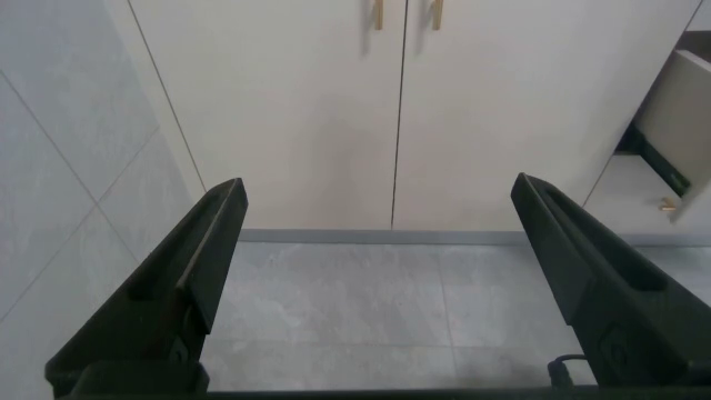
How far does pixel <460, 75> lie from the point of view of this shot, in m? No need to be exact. Approx. 0.59m.
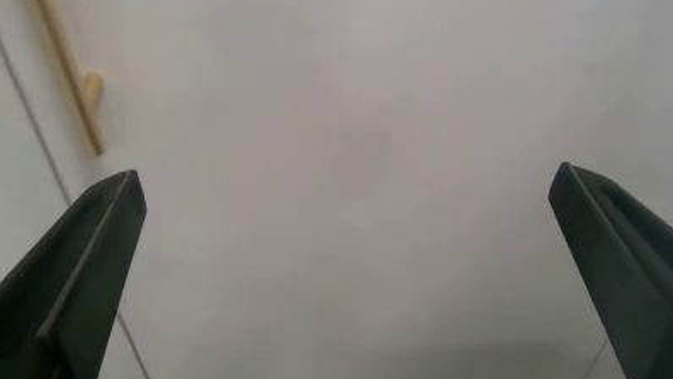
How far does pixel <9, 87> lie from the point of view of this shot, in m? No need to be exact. Approx. 0.25m.
